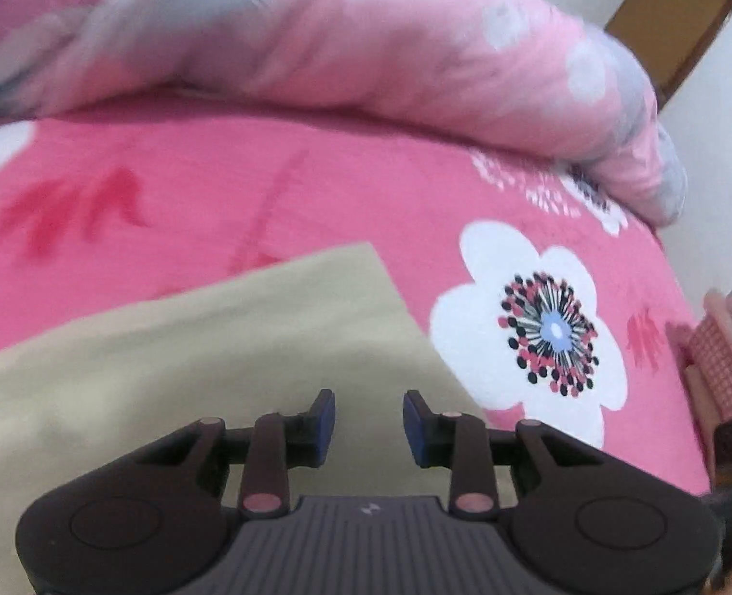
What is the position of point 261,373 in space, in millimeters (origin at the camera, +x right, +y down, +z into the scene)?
(-47, 34, 155)

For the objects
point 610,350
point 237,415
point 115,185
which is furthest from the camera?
point 610,350

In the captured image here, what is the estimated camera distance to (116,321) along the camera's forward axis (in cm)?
14.9

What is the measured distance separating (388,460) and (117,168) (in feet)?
0.847

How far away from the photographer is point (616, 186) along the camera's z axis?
474 millimetres

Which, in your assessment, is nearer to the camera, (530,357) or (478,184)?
(530,357)

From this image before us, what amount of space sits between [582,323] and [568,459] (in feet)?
0.829

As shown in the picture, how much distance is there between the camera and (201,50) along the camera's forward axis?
0.650 ft

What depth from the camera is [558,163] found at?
1.523 ft

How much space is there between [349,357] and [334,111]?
24.0 centimetres

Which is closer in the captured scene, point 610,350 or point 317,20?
point 317,20

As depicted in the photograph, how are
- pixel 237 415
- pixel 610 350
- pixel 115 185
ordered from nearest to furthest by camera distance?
pixel 237 415, pixel 115 185, pixel 610 350

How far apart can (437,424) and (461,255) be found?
0.188 metres

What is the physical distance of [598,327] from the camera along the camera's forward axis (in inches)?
11.29

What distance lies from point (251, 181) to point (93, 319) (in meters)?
0.140

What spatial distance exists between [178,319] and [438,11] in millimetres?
292

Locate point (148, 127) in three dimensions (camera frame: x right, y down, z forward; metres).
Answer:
(-0.177, -0.142, 0.235)

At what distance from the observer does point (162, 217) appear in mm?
197

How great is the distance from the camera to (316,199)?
24.6 cm

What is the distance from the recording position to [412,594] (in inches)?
1.48

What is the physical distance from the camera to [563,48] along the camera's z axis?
283 mm

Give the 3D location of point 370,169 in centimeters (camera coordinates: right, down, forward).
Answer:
(0.3, -10.5, 28.5)
